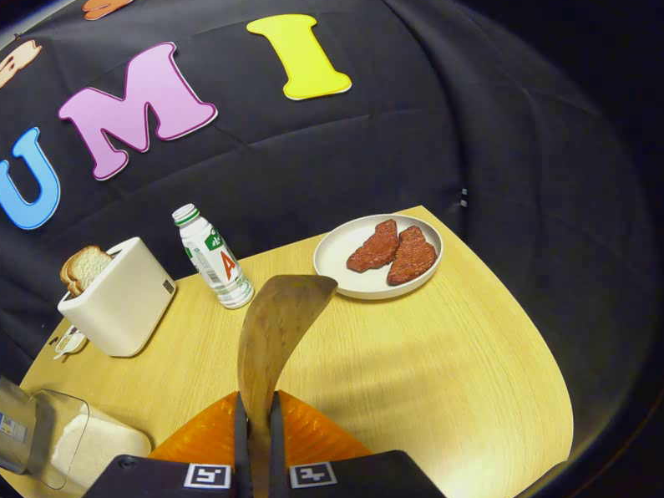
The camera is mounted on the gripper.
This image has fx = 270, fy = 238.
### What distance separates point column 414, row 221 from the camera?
44 cm

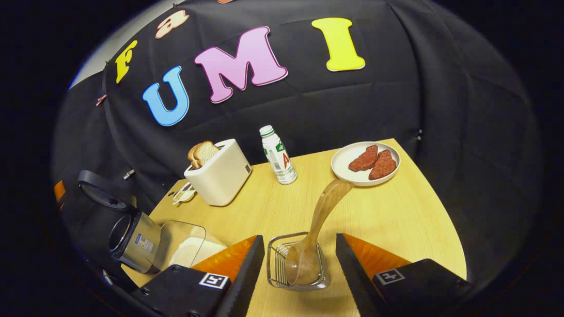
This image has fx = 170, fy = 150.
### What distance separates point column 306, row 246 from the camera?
19 cm

